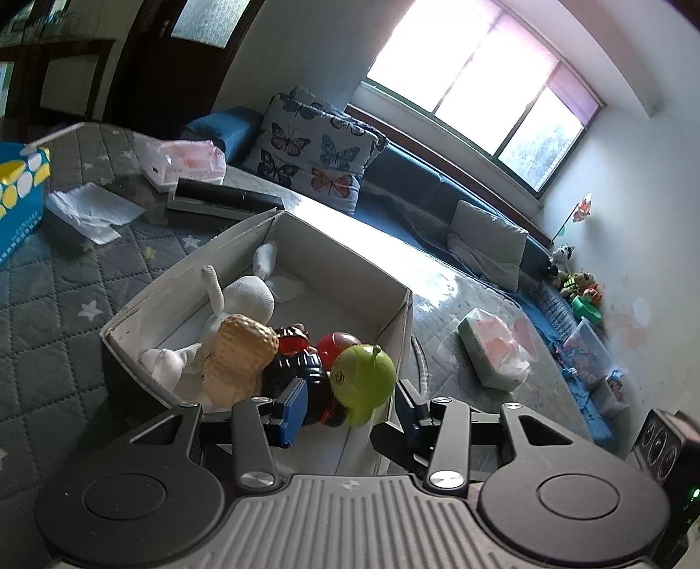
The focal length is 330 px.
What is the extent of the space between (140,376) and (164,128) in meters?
2.283

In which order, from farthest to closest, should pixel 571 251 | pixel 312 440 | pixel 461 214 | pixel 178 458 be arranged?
pixel 571 251
pixel 461 214
pixel 312 440
pixel 178 458

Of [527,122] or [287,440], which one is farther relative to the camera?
[527,122]

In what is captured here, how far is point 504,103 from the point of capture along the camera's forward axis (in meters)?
2.210

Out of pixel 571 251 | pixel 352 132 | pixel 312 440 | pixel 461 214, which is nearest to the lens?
pixel 312 440

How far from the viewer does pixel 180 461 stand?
0.062m

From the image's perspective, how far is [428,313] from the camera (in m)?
0.511

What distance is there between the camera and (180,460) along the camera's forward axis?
63 mm

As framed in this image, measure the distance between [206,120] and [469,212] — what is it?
1.574 m

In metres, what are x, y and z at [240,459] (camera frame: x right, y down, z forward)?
(-0.026, 0.035, 0.067)

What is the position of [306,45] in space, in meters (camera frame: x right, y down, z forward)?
(-0.269, -1.505, 1.394)

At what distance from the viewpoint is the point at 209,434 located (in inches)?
3.48

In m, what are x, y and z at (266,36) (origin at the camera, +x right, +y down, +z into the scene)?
(-0.497, -1.567, 1.332)

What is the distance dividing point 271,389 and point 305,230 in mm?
216

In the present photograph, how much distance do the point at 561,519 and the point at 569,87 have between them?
342.9 centimetres

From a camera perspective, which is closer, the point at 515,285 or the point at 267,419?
the point at 267,419

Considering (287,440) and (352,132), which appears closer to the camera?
(287,440)

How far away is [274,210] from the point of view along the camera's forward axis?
0.356 metres

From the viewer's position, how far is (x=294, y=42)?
1.373 meters

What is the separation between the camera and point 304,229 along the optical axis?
1.236 feet

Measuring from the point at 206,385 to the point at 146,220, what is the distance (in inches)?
10.16

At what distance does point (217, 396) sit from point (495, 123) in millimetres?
3038

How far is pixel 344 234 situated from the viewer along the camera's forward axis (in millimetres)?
570
